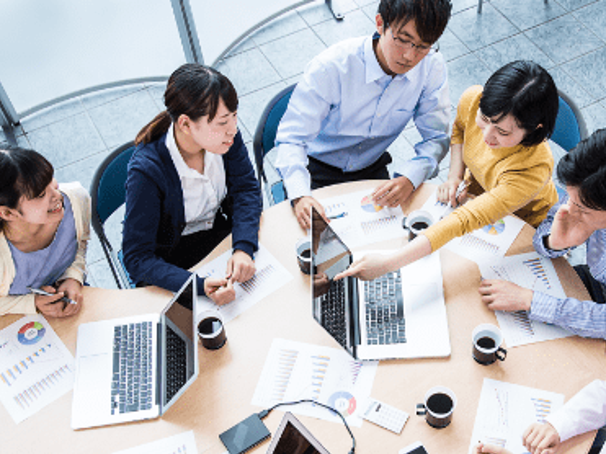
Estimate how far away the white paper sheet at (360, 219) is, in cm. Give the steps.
Edge pixels: (330, 226), (401, 208)
Actual size ≈ 25.7 cm
Size in the image = √((401 - 330)² + (226 - 208)²) = 73 px
Focal length ≈ 620 px
Distance from the camera = focal length × actual size / size in the image = 620 × 25.7 / 73 = 218.3 cm
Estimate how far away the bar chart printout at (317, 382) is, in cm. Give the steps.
Edge pixels: (261, 369), (370, 392)
Actual size ≈ 31.7 cm
Size in the image = √((370 - 261)² + (392 - 369)²) = 111 px
Distance from the camera = focal length × actual size / size in the image = 620 × 31.7 / 111 = 177.1 cm
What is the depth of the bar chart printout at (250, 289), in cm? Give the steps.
Edge pixels: (196, 313), (277, 259)
Actual size ≈ 31.1 cm
Size in the image = √((277 - 196)² + (313 - 259)²) = 97 px
Distance from the camera = focal length × actual size / size in the image = 620 × 31.1 / 97 = 198.8 cm
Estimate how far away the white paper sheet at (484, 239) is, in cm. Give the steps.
Edge pixels: (455, 253), (525, 223)
Actual size ≈ 26.1 cm
Size in the image = √((525 - 455)² + (253 - 223)²) = 76 px
Distance from the camera = focal length × actual size / size in the image = 620 × 26.1 / 76 = 212.9 cm
